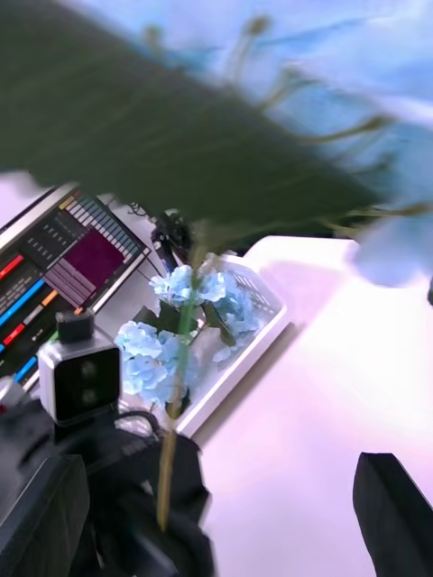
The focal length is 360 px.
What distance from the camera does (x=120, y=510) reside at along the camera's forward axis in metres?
0.178

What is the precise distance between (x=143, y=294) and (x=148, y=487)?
2.041 meters

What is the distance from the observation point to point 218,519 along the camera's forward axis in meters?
0.415

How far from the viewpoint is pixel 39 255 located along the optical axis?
1.852m

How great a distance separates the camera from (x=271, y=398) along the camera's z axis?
49.6 centimetres

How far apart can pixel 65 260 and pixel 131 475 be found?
1.907 meters

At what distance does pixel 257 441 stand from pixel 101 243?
1.790 meters

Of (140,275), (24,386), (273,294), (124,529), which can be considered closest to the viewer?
(124,529)

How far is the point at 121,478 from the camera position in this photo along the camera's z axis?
7.39 inches

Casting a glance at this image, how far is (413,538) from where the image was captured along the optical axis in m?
0.072

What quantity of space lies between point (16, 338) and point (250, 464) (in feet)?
5.394

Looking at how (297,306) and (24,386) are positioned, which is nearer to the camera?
(297,306)

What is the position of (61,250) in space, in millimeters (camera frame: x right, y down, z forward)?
(-814, -215, 1919)

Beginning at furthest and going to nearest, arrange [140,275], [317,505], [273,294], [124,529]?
[140,275], [273,294], [317,505], [124,529]

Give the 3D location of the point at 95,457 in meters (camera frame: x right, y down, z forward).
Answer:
(-0.062, 0.090, 0.188)

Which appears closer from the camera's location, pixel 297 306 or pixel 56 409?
pixel 56 409

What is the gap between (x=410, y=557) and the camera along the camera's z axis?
0.073 m

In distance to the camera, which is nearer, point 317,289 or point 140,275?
point 317,289

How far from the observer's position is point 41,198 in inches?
73.94

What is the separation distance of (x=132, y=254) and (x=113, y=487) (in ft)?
6.624

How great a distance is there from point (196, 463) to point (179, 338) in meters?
0.411

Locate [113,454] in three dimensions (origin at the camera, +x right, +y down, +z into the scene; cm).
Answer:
(-5.3, 8.9, 19.0)

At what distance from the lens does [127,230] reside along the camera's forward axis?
213.0 cm
